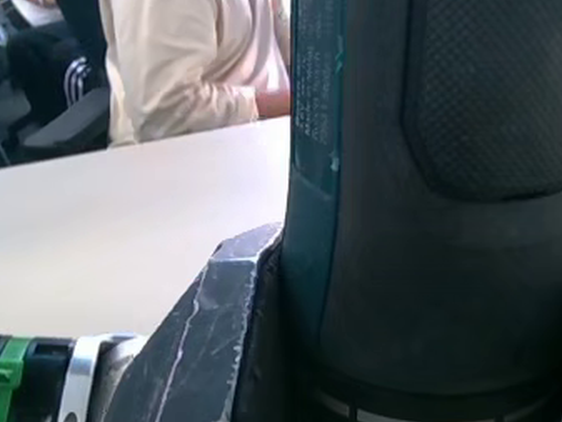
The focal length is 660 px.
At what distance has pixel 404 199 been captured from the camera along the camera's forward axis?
6.5 cm

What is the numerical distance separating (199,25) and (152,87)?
108 mm

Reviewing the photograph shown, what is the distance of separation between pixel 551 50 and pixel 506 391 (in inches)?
1.55

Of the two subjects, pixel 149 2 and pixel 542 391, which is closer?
pixel 542 391

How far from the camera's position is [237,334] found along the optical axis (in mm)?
67

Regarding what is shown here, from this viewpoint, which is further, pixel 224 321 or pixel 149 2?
pixel 149 2

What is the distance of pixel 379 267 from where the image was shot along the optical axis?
0.069 meters

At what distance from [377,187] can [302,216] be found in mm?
12

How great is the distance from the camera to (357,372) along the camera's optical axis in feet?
0.246

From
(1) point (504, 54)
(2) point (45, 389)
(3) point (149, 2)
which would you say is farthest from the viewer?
(3) point (149, 2)

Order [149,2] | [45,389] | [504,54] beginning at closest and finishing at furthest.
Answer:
[504,54] < [45,389] < [149,2]

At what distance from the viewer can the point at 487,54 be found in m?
0.059

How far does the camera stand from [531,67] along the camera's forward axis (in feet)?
0.195

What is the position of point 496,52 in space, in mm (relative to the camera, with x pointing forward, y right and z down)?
(59, 20, -15)

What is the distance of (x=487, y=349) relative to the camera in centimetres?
7.1

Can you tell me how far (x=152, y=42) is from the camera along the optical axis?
2.980 feet

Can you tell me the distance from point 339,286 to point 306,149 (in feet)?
0.051

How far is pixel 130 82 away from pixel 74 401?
28.35 inches

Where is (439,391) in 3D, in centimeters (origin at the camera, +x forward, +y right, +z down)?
(7.3, 1.8, 2.0)

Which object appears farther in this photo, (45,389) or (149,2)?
(149,2)

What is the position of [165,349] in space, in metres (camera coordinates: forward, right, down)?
(0.067, -0.011, 0.014)

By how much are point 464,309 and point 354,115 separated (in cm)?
2.4

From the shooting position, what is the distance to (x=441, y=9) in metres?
0.058
